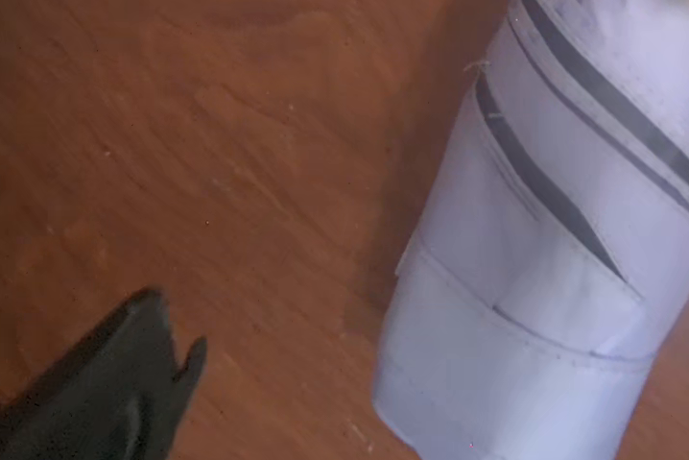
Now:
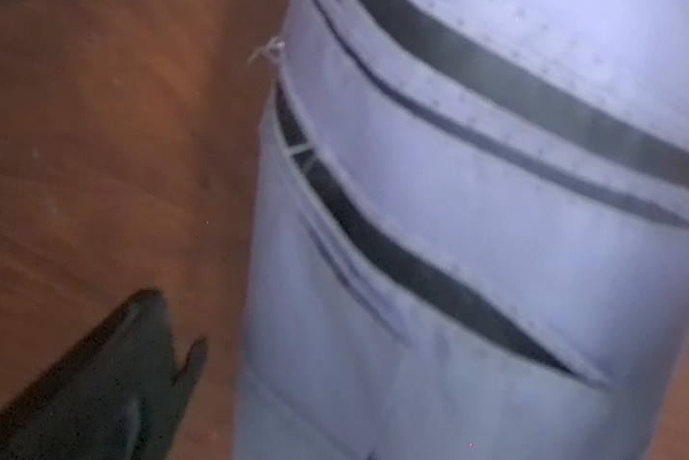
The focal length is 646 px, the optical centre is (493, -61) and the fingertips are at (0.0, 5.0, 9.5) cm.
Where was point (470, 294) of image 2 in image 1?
[576, 211]
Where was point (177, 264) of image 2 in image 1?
[353, 201]
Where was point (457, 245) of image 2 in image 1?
[574, 182]
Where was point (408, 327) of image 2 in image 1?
[542, 218]
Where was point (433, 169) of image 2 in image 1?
[569, 136]
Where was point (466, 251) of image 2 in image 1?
[578, 186]
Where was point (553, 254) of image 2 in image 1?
[622, 201]
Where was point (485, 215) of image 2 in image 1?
[591, 169]
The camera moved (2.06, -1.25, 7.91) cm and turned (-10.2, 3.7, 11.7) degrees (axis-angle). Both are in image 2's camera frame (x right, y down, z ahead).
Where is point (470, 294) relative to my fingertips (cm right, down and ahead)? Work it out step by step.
Match in image 1: (576, 211)
Lens distortion: small
With the camera's turn undone = (576, 211) rotated by (10.2, -3.7, -11.7) degrees = (570, 66)
Parallax in y = 66 - 294 = -228 px
Pixels from centre = 66 - (-61) = 127 px
Depth = (focal length * move down - pixels from centre * move ahead) / parallax = (646 * (-1.25) - 127 * 7.91) / (-228) = (-807.5 - 1004.57) / (-228) = -1812.07 / (-228) = 7.9 cm
Right of the camera: about -0.3 cm
Down from the camera: about 4.1 cm
Offset = (right, down, depth) - fingertips = (-0.3, 4.1, 7.9) - (0.0, 5.0, 9.5) = (-0.3, -0.9, -1.6) cm
Between the fingers? maybe
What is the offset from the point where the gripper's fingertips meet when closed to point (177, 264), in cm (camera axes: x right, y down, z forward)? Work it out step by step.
Match in image 1: (353, 201)
Lens distortion: small
With the camera's turn undone = (353, 201) rotated by (10.2, -3.7, -11.7) degrees = (361, 104)
Parallax in x = 361 - 177 = 184 px
Pixels from centre = 361 - 493 = -132 px
Depth = (focal length * move right - pixels from centre * move ahead) / parallax = (646 * 2.06 - (-132) * 7.91) / 184 = (1330.76 - (-1044.12)) / 184 = 2374.88 / 184 = 12.9 cm
Right of the camera: about -6.3 cm
Down from the camera: about 6.1 cm
Offset = (right, down, depth) - fingertips = (-6.3, 6.1, 12.9) - (0.0, 5.0, 9.5) = (-6.3, 1.1, 3.4) cm
Between the fingers? no
